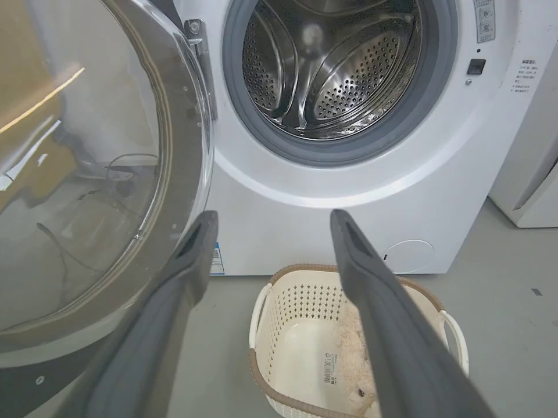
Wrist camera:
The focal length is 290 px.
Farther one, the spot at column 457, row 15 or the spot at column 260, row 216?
the spot at column 260, row 216
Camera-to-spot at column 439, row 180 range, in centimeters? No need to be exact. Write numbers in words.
fifty-one centimetres
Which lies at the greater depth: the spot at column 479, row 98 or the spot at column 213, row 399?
the spot at column 213, row 399
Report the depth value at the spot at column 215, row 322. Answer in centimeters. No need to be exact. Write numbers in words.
sixty-two centimetres
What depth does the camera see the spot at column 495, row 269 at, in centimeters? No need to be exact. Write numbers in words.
seventy-one centimetres
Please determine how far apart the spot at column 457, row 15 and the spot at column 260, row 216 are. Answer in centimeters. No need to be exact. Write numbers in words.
forty-four centimetres
